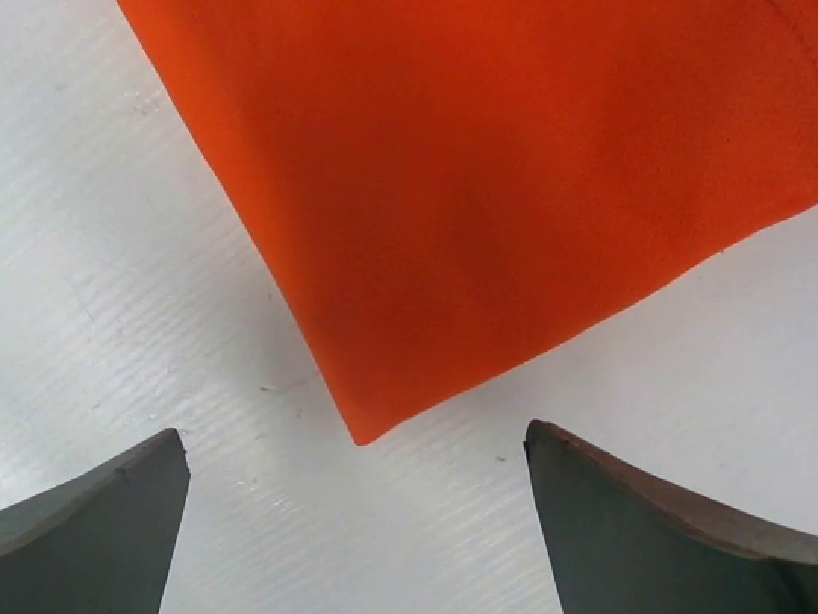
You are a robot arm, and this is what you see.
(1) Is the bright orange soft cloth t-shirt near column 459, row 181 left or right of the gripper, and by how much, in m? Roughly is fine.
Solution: right 0.03
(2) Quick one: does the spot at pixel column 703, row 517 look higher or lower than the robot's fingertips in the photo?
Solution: lower
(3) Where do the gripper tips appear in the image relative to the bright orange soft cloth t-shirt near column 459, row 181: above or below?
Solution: below
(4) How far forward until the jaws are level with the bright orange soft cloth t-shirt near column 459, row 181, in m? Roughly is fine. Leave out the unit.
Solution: 0.07
